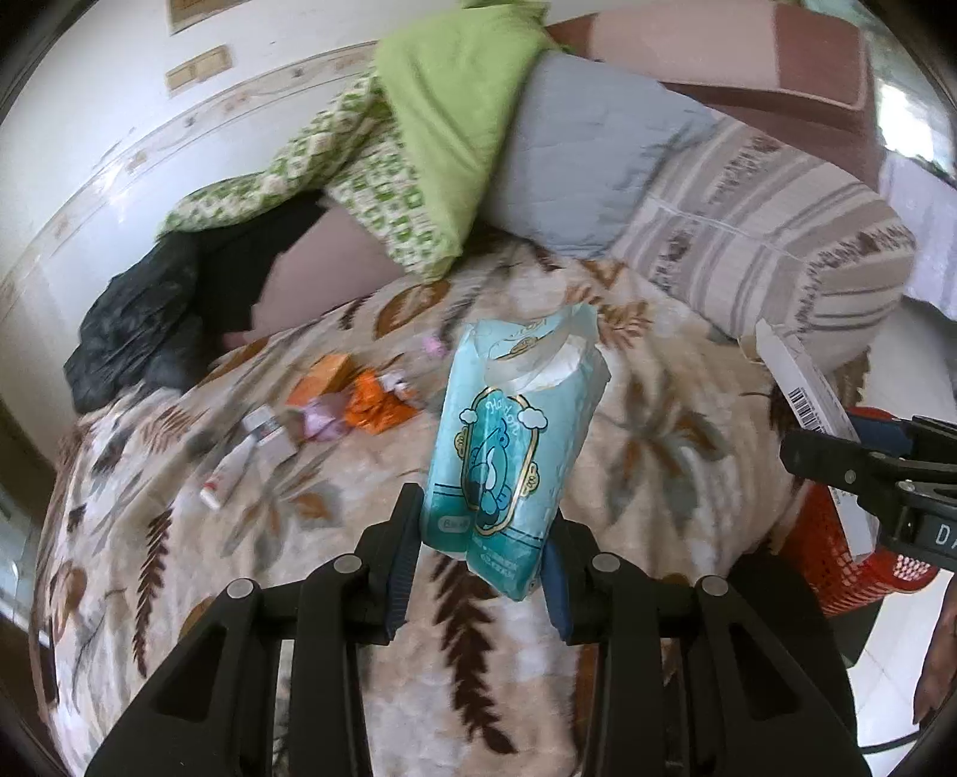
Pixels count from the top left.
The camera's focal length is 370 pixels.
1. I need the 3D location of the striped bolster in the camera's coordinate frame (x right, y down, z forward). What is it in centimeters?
(32.5, -17.4, 27.9)
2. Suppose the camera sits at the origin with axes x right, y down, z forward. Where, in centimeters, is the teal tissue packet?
(0.8, 1.2, 9.5)
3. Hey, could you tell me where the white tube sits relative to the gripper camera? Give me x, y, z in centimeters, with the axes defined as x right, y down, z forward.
(-27.6, 8.9, 32.7)
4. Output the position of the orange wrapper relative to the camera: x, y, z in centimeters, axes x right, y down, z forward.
(-9.7, 0.6, 35.1)
